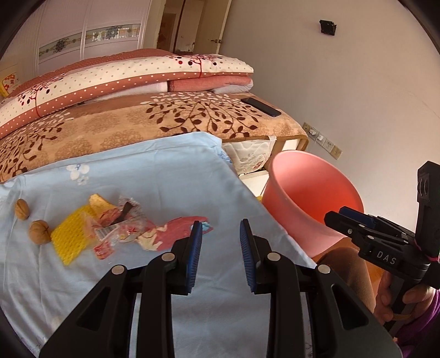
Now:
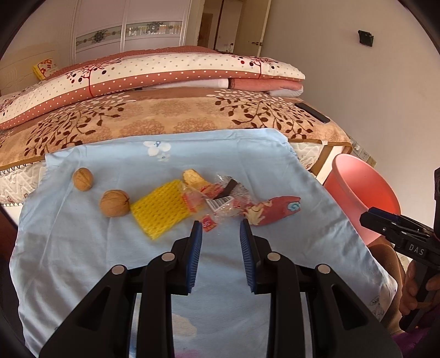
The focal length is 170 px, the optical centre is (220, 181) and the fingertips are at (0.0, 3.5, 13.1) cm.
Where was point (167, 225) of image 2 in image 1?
[74, 252]
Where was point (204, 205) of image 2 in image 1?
[93, 235]
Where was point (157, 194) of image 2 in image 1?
[68, 222]
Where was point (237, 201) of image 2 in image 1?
[131, 227]
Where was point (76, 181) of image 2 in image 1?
[16, 212]
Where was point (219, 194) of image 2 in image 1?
[115, 220]
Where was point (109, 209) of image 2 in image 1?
[35, 238]
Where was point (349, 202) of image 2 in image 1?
[287, 211]
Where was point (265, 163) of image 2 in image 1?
[184, 174]
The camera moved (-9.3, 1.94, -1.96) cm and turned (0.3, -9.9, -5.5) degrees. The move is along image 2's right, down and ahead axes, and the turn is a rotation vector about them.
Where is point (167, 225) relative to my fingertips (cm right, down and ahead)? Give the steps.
Match in image 1: (74, 252)
Lens distortion: too large to triangulate
Depth: about 17.5 cm
Right of the camera: about -5.9 cm
Down from the camera: about 4.8 cm
Offset = (right, down, depth) - fingertips = (-5.9, 4.8, 17.5) - (0.0, 3.5, 13.1) = (-5.9, 1.3, 4.4) cm
Would closing now pinch that exact spot? no
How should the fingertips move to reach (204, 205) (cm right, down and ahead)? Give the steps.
Match in image 1: (93, 235)
Lens distortion: too large to triangulate
Depth: about 17.1 cm
Right of the camera = (x - centre x) * depth / focal length = (204 - 220) * 17.1 / 170 = -1.6 cm
Down from the camera = (y - centre y) * depth / focal length = (205 - 181) * 17.1 / 170 = 2.4 cm
Offset = (right, down, depth) - fingertips = (-1.6, 2.4, 17.1) - (0.0, 3.5, 13.1) = (-1.6, -1.1, 4.0) cm
Would closing now pinch that exact spot? no
